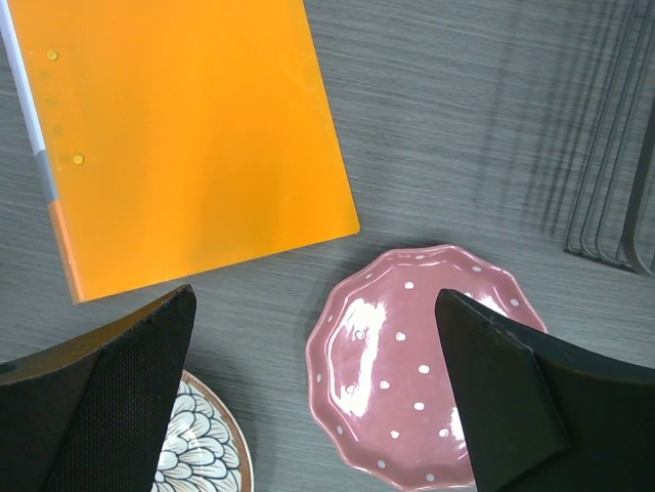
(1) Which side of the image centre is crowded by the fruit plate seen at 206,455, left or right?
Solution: left
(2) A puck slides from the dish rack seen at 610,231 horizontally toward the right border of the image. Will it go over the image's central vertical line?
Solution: no
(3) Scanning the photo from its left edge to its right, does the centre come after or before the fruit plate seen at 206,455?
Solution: after
